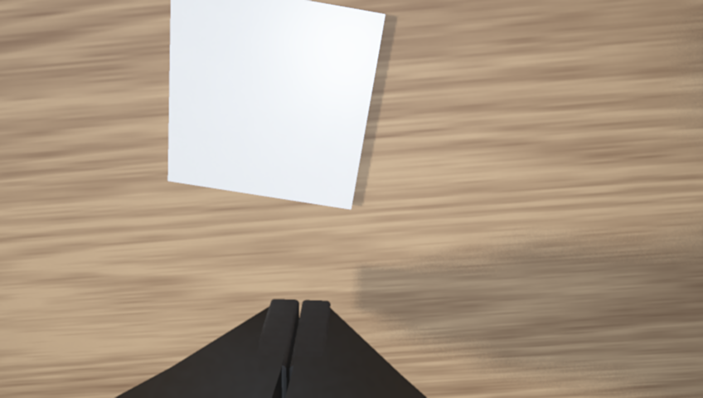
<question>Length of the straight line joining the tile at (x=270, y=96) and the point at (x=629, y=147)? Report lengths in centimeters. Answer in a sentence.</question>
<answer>Taking depth into account, the tile at (x=270, y=96) and the point at (x=629, y=147) are 9.4 cm apart.</answer>
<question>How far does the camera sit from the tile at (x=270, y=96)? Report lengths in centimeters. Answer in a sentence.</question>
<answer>In camera coordinates, the tile at (x=270, y=96) has a depth of 10.7 cm.</answer>
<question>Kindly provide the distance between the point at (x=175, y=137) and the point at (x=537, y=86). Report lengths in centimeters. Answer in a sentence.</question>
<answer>The direct distance between the point at (x=175, y=137) and the point at (x=537, y=86) works out to 9.3 cm.</answer>
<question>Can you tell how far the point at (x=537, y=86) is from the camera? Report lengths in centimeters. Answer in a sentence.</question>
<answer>Measured from the camera, the point at (x=537, y=86) is 10.9 cm away.</answer>
